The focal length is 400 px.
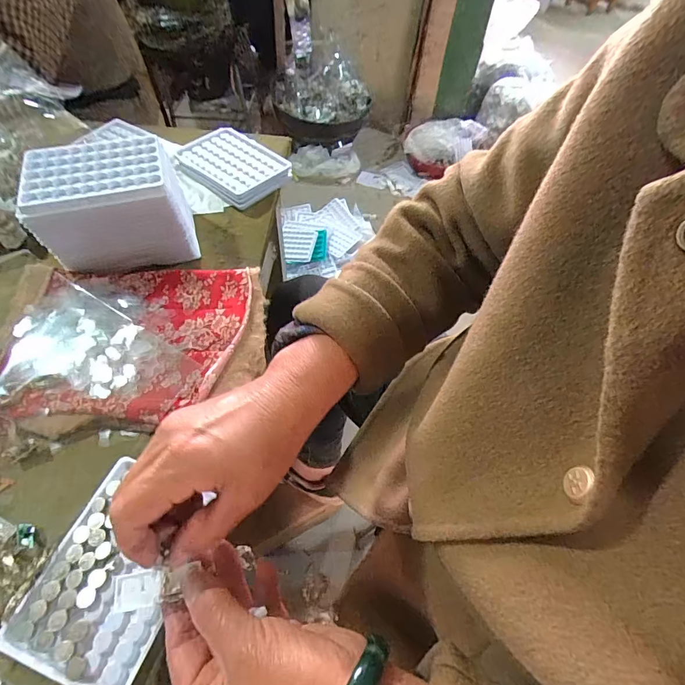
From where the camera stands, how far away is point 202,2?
1250mm

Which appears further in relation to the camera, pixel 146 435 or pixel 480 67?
pixel 480 67

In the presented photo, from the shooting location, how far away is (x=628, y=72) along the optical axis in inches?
6.26

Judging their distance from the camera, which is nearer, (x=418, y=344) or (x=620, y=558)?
(x=620, y=558)

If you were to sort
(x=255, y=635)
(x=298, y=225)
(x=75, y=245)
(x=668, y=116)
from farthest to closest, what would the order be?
(x=298, y=225)
(x=75, y=245)
(x=255, y=635)
(x=668, y=116)

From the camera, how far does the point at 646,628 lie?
0.14 meters

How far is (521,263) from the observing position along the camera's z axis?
18.9 centimetres

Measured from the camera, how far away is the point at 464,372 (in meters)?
0.21

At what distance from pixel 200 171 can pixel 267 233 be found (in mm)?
122

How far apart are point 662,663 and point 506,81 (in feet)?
6.82

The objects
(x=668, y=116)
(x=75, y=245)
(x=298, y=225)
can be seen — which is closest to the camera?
(x=668, y=116)

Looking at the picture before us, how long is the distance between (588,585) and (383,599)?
25.3 cm

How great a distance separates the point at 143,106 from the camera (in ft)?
2.99

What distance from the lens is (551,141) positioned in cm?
22.2

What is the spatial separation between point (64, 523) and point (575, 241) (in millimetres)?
383

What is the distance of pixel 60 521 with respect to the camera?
0.30 meters

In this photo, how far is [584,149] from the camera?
0.17 metres

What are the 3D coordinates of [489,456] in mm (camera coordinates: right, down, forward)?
(75, 58, 202)

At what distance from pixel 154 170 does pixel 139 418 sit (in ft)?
0.75

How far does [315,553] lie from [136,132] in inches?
34.84

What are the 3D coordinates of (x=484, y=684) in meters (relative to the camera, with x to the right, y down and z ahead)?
(0.073, 0.176, 0.205)

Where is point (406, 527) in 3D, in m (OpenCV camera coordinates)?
(0.054, 0.154, 0.333)

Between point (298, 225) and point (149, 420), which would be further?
point (298, 225)
